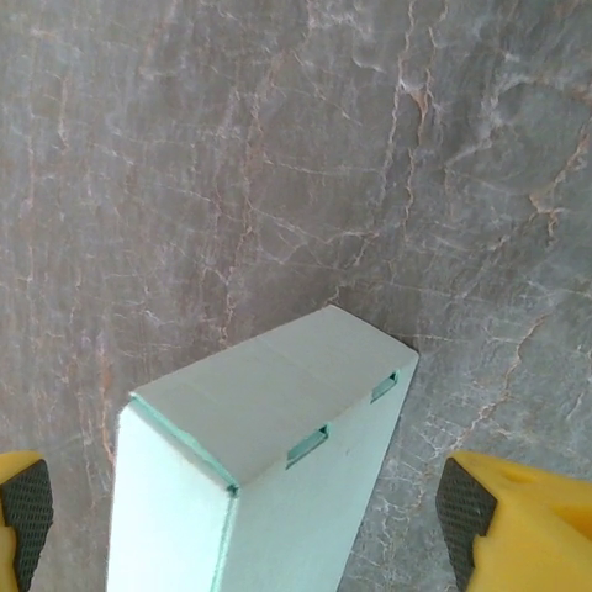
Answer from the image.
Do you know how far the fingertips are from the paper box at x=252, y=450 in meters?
0.021 metres
